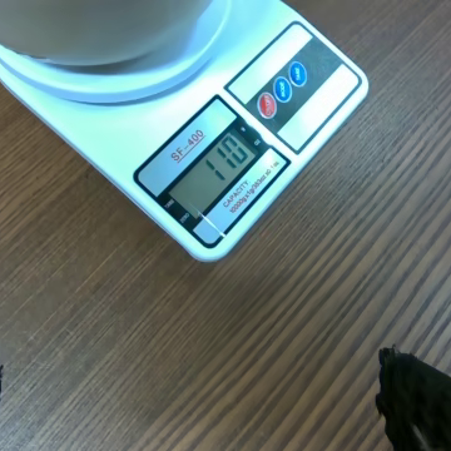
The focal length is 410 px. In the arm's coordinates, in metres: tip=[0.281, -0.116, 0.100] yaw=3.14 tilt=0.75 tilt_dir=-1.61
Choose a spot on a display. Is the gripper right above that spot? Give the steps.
Display: pixel (226, 160)
Where the gripper would land: (188, 359)
Offset right in the picture ≈ 0.019 m
Offset up in the picture ≈ 0.100 m
Picture right, in the arm's axes = (cos(yaw), sin(yaw)) = (cos(3.14), sin(3.14)) = (-1.000, 0.002)
Picture up, in the arm's axes = (-sin(yaw), cos(yaw)) = (-0.002, -1.000)
Move = offset right · picture right + offset up · picture up = 0.019 · (-1.000, 0.002) + 0.100 · (-0.002, -1.000) = (-0.019, -0.100) m
Goal = tip + move = (0.281, -0.116) + (-0.019, -0.100) = (0.262, -0.216) m
Length of the move = √((-0.019)² + (-0.100)²) = 0.102 m
Lined up (within 0.02 m)? 0.102 ≥ 0.02, so no
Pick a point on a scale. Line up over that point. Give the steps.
Scale: pixel (201, 120)
Where the gripper would land: (188, 359)
Offset right in the picture ≈ 0.005 m
Offset up in the picture ≈ 0.122 m
Picture right, in the arm's axes = (cos(yaw), sin(yaw)) = (cos(3.14), sin(3.14)) = (-1.000, 0.002)
Picture up, in the arm's axes = (-sin(yaw), cos(yaw)) = (-0.002, -1.000)
Move = offset right · picture right + offset up · picture up = 0.005 · (-1.000, 0.002) + 0.122 · (-0.002, -1.000) = (-0.005, -0.122) m
Goal = tip + move = (0.281, -0.116) + (-0.005, -0.122) = (0.276, -0.238) m
Length of the move = √((-0.005)² + (-0.122)²) = 0.122 m
Already lined up (within 0.02 m)? 0.122 ≥ 0.02, so no
